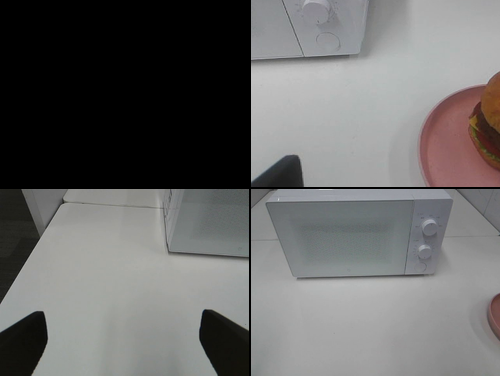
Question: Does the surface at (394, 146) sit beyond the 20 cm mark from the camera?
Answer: Yes.

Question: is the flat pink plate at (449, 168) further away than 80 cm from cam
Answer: No.

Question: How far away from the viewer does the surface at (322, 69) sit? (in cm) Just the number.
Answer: 46.3

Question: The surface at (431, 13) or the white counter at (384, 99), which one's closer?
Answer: white counter at (384, 99)

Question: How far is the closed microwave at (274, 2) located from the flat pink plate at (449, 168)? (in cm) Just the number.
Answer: 24.1

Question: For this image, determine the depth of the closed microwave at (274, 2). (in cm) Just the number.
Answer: 40.9

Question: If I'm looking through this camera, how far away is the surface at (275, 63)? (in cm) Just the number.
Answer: 47.9

